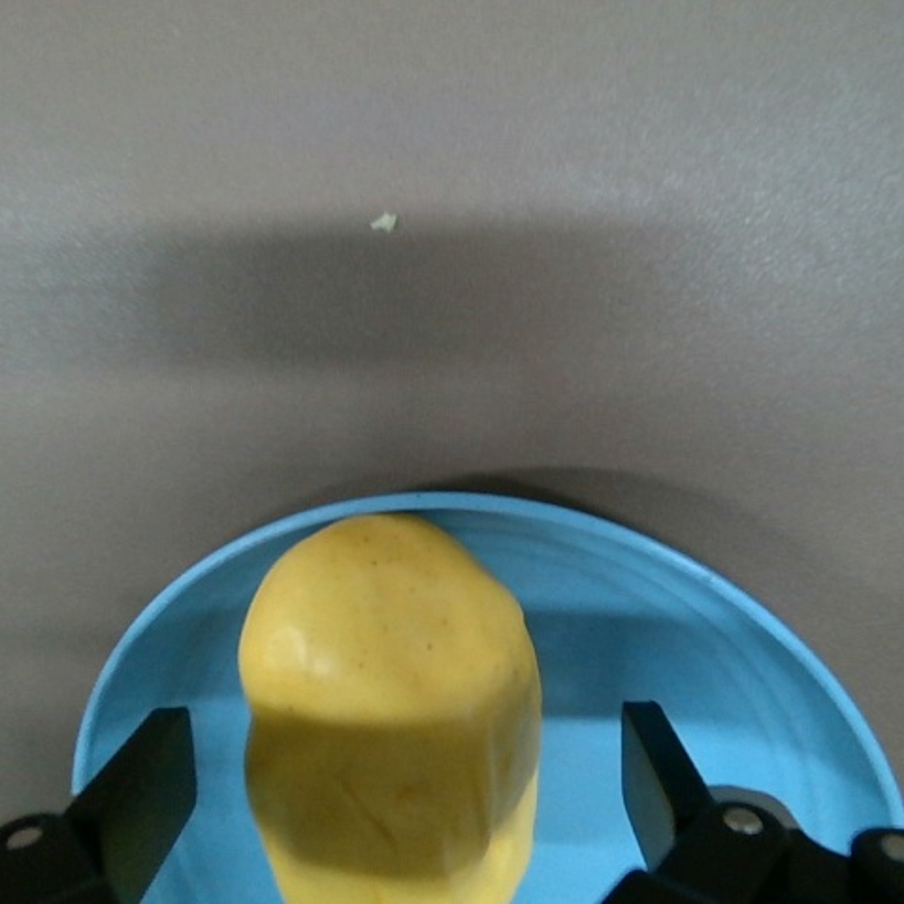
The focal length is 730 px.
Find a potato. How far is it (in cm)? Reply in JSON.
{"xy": [392, 697], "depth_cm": 12.6}
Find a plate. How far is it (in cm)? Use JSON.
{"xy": [737, 661], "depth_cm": 16.1}
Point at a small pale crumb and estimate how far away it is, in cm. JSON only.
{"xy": [385, 223], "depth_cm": 15.9}
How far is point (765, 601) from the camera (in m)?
0.166
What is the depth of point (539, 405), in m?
0.163
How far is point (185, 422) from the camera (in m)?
0.178
